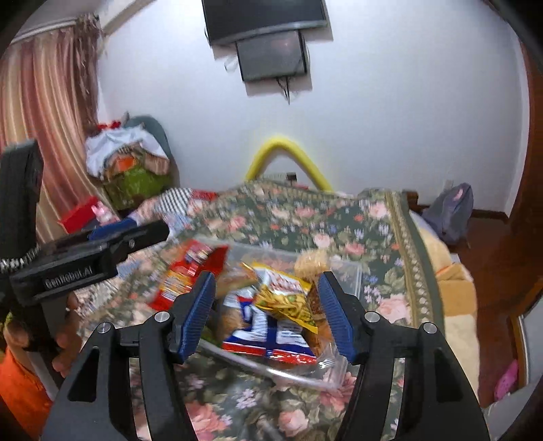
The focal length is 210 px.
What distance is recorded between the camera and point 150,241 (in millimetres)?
141

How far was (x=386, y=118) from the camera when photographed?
100.2 centimetres

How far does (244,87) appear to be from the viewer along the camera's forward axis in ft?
3.712

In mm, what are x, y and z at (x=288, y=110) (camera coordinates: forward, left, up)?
(1160, -145, 716)

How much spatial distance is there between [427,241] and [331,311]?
0.385 metres

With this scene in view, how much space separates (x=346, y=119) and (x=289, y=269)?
1163 millimetres

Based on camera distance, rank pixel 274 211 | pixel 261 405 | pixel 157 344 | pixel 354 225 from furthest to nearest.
pixel 274 211
pixel 354 225
pixel 261 405
pixel 157 344

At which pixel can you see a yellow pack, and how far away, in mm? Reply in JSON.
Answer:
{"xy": [288, 300], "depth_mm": 179}

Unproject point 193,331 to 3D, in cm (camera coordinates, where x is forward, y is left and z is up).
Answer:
(7.8, 3.1, -4.5)

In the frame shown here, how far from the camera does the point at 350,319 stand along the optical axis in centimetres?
7.7

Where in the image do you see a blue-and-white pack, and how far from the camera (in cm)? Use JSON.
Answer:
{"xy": [268, 326], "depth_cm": 18.1}

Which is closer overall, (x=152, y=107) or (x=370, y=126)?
(x=370, y=126)

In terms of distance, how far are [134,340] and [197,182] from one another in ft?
5.716

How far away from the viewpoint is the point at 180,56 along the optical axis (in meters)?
1.046

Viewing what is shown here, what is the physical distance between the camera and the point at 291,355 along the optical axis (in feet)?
0.574

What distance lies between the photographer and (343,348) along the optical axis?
0.073 m

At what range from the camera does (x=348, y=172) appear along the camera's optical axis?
129.7 cm

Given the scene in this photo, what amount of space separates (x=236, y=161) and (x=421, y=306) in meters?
1.440

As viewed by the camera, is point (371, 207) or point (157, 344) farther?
point (371, 207)
